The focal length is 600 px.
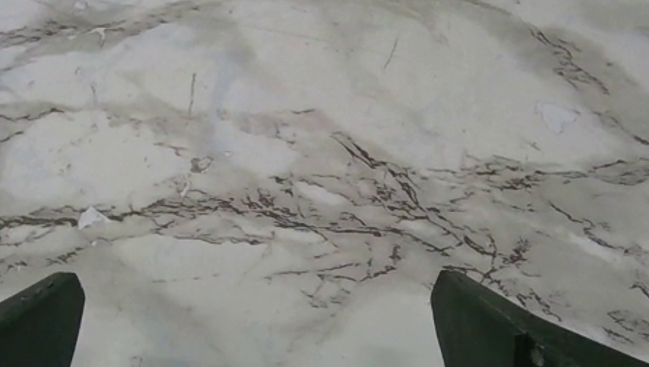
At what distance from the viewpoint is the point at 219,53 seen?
247 mm

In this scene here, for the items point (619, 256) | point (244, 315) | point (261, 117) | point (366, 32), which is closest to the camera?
point (244, 315)

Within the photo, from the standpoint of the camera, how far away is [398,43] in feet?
0.839

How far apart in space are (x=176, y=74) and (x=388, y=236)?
0.351 feet

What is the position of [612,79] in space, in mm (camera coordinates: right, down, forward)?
(116, -42, 253)

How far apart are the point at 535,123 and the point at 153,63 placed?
0.152 meters

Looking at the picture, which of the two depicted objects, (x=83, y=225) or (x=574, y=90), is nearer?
(x=83, y=225)

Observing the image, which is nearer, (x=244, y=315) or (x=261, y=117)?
(x=244, y=315)

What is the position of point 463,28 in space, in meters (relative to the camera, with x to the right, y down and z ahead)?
(0.059, -0.066, 0.264)

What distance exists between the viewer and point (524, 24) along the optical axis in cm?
26.8

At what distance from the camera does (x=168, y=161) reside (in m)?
0.215

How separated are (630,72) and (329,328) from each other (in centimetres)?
16.8

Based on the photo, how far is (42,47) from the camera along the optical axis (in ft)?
0.794

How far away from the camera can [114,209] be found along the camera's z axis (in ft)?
0.665

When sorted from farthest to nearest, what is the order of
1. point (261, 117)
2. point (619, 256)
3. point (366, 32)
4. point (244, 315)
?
point (366, 32), point (261, 117), point (619, 256), point (244, 315)

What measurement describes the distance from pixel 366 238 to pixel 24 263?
0.373 ft

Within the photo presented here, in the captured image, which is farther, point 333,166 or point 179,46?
point 179,46

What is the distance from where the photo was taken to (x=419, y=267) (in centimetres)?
19.9

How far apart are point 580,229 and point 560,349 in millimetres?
128

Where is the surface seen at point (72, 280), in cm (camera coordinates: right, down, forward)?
(-6.0, 2.3, 13.8)

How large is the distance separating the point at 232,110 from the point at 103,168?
5.3 centimetres

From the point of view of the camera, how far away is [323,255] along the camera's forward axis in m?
0.199

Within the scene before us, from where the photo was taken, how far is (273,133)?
226mm
